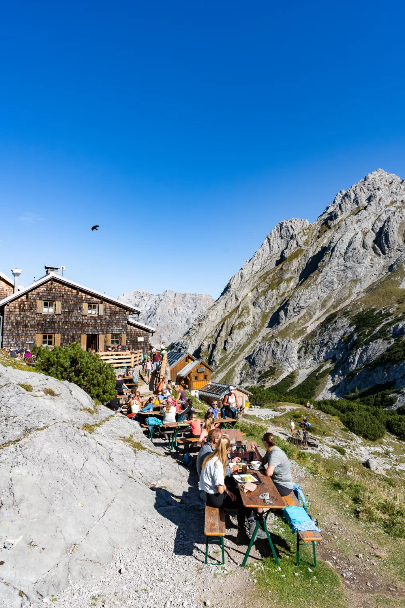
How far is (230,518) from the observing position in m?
8.03

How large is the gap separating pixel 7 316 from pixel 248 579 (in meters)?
24.8

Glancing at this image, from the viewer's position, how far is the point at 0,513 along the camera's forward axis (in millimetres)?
5861

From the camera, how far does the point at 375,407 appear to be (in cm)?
5315

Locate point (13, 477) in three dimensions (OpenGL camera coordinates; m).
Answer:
(-3.65, -3.37, -6.54)

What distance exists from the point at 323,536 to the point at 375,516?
212cm

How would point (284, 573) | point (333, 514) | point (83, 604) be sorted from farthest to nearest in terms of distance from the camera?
point (333, 514)
point (284, 573)
point (83, 604)

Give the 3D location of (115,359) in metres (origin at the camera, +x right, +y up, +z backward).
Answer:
(-6.52, -4.18, -25.25)

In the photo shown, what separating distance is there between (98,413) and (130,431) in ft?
4.38

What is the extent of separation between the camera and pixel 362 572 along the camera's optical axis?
6.74 m

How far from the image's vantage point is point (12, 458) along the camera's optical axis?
6942mm

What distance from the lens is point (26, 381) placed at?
1056cm

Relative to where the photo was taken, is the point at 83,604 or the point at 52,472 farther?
the point at 52,472

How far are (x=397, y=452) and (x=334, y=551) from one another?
121ft

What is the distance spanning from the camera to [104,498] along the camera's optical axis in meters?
7.30

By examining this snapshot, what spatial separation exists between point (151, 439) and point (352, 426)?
37.4m

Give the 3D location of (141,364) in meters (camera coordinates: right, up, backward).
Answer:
(-5.04, -5.03, -28.00)

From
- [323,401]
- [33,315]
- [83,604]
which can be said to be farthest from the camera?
[323,401]

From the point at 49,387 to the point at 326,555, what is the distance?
8739 mm

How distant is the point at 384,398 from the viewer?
2632 inches

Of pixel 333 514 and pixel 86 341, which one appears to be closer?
pixel 333 514

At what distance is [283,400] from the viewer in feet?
190

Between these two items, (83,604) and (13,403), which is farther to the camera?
(13,403)
